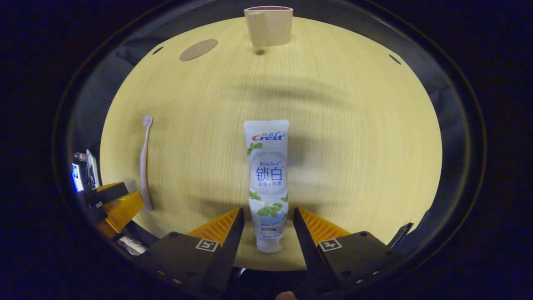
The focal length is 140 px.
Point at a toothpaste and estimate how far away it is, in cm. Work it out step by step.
Location: (267, 183)
Edge pixels: (248, 186), (287, 186)
Size in the image = 287 - 248 = 39 px
Physical size: about 3.3 cm
Distance from the camera = focal length * physical size / size in the image = 140 * 3.3 / 39 = 11.8 cm
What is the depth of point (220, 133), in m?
0.14
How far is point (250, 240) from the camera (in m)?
0.14
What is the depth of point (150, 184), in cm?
14.4
